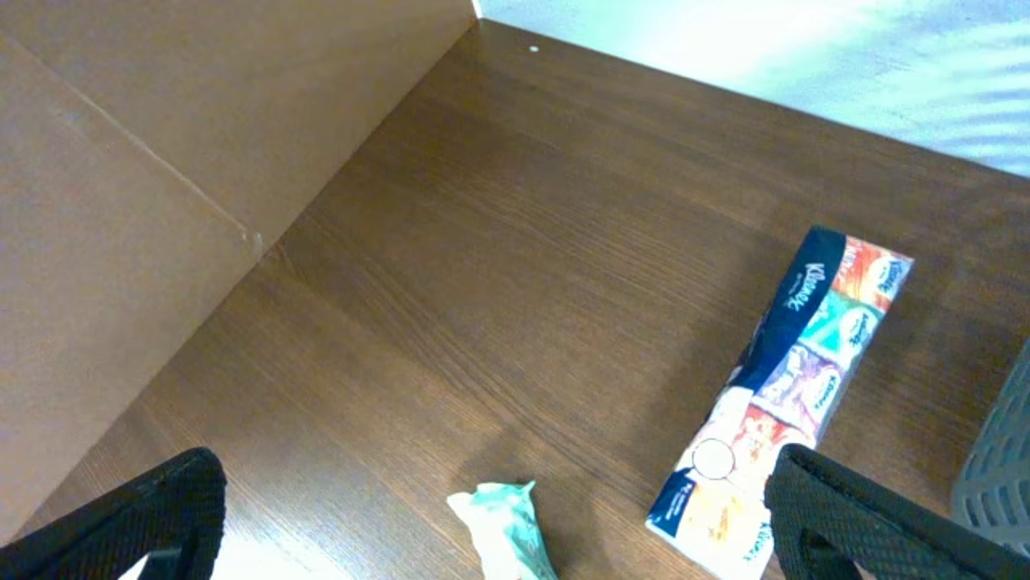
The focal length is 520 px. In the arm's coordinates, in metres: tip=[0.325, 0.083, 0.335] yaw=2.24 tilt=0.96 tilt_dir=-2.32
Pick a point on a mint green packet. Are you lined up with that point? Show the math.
Mint green packet: pixel (494, 509)
Going straight down, the gripper lands at: (610, 544)
Error right in the image: about -0.079 m
Error up in the image: about 0.021 m
Image right, in the arm's axes = (cos(yaw), sin(yaw)) = (cos(2.24), sin(2.24)) = (-0.620, 0.784)
Image up, in the arm's axes = (-sin(yaw), cos(yaw)) = (-0.784, -0.620)
Move = error right * image right + error up * image up = -0.079 * (-0.620, 0.784) + 0.021 * (-0.784, -0.620) = (0.033, -0.075) m
New position = tip + move = (0.325, 0.083) + (0.033, -0.075) = (0.358, 0.008) m
Length of the move = sqrt(0.033^2 + (-0.075)^2) = 0.082 m
Lined up (within 0.02 m)? 0.082 >= 0.02, so no
